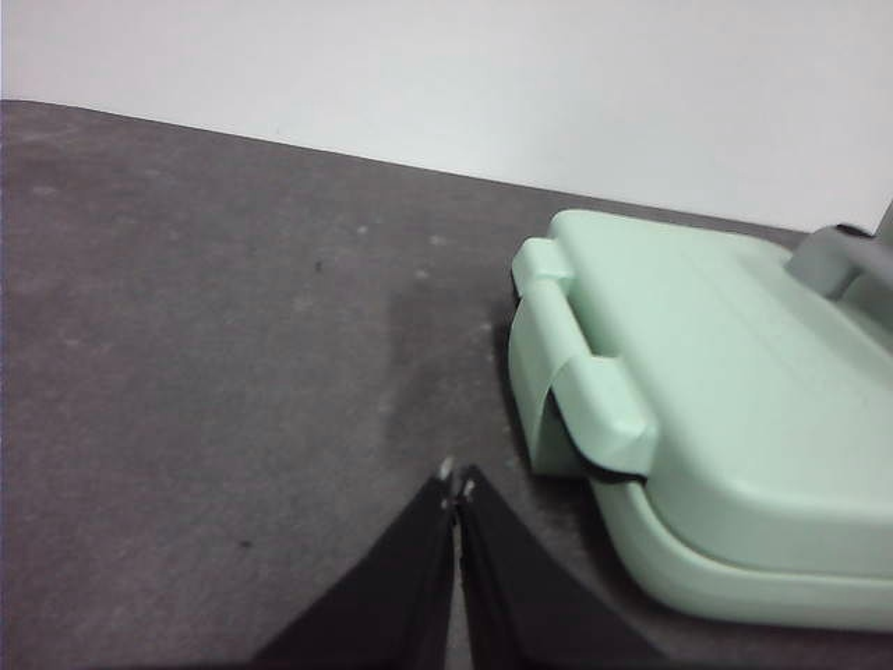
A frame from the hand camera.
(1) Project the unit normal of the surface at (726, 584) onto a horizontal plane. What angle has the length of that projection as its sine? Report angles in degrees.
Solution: 86
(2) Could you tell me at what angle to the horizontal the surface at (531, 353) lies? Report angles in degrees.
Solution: 89
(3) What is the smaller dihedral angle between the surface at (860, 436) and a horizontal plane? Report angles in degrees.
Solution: 5
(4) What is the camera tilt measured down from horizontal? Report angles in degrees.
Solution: 31
